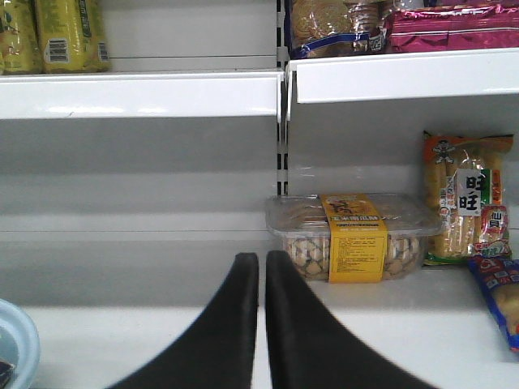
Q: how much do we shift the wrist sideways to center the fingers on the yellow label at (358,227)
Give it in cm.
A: right: 13.6 cm
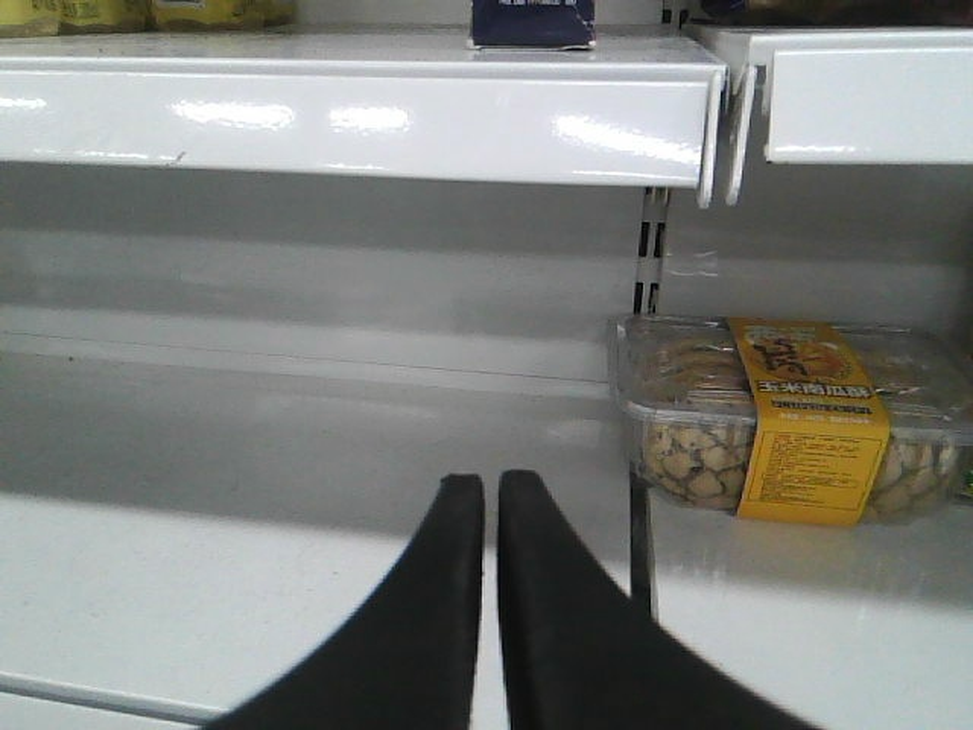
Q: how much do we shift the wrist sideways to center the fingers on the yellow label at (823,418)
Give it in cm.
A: right: 20.0 cm
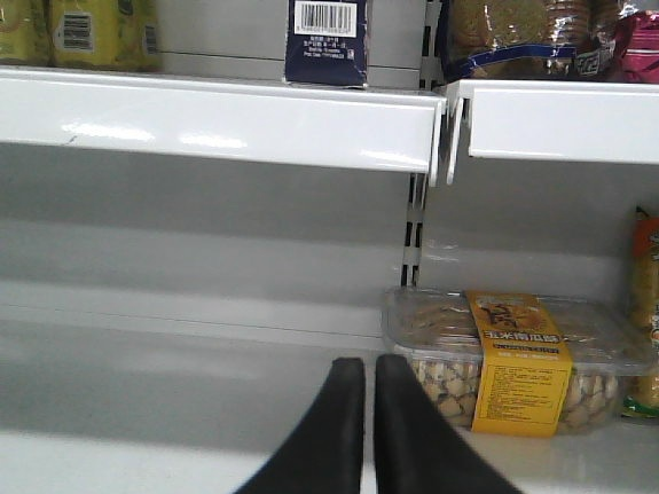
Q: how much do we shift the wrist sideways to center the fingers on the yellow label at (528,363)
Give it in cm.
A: right: 13.9 cm
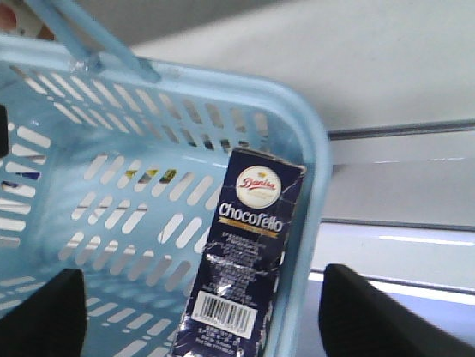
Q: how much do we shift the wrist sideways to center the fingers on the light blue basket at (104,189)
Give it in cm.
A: left: 9.1 cm
